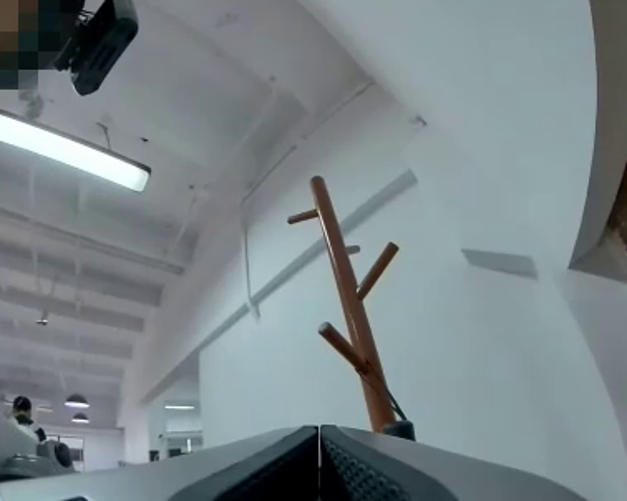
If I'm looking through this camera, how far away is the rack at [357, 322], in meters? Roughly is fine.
That's 0.3 metres.
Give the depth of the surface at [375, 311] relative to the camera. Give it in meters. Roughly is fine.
1.0 metres.
